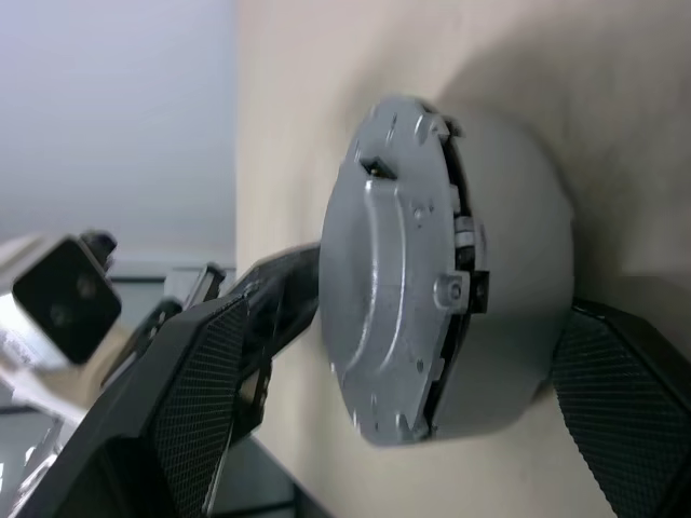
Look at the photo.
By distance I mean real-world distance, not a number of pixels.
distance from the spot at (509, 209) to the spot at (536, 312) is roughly 2 cm
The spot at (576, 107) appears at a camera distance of 10 cm.
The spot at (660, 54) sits 8 cm from the camera.
